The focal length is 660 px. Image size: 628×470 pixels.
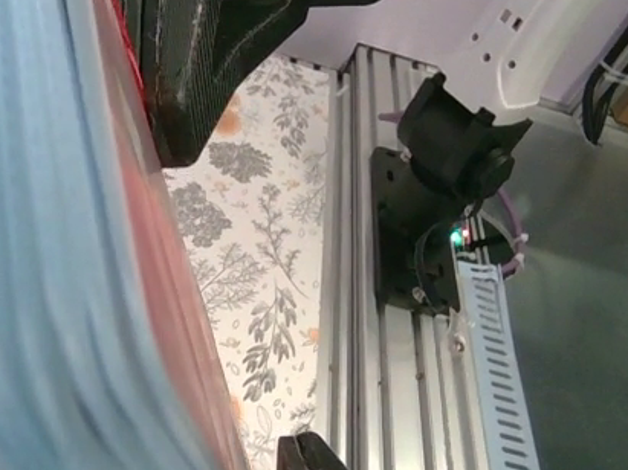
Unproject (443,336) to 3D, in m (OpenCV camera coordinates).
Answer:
(0.101, 0.081, 0.552)

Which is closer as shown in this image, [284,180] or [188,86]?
[188,86]

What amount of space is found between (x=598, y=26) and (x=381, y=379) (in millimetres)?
550

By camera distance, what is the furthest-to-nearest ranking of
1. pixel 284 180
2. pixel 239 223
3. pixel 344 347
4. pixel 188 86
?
1. pixel 284 180
2. pixel 239 223
3. pixel 344 347
4. pixel 188 86

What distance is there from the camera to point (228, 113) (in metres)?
0.664

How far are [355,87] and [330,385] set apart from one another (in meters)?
0.410

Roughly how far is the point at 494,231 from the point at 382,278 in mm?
154

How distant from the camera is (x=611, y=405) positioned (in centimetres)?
56.4

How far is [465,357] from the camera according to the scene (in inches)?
21.34

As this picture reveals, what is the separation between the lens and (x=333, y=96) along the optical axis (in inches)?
29.52

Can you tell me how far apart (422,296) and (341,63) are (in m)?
0.409

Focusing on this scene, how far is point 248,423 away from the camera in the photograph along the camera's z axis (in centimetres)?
44.0

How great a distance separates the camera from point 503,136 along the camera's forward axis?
20.49 inches

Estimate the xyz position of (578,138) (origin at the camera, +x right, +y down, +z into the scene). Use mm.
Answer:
(313, -117, 856)

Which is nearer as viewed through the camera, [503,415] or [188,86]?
[188,86]

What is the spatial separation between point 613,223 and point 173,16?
28.83 inches

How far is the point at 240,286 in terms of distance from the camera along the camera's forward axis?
516 mm

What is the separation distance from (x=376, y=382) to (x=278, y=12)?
0.398 meters

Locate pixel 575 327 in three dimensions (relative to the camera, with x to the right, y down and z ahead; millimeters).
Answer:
(221, 80, 613)

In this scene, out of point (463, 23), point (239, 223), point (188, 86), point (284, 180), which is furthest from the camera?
point (463, 23)

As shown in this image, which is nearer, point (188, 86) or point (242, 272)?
point (188, 86)

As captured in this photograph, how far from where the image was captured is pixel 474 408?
512 millimetres

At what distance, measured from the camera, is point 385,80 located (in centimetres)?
80.7
